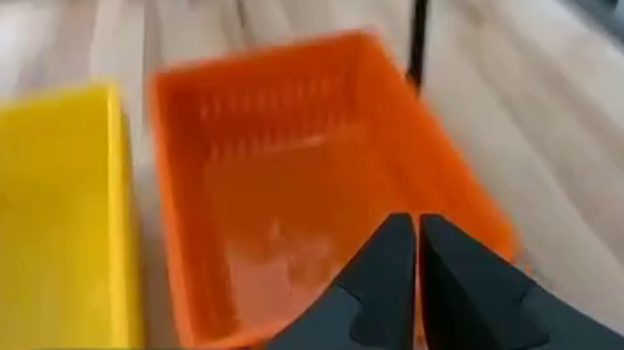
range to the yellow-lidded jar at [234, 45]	not in the image
orange-red basket in frame	1
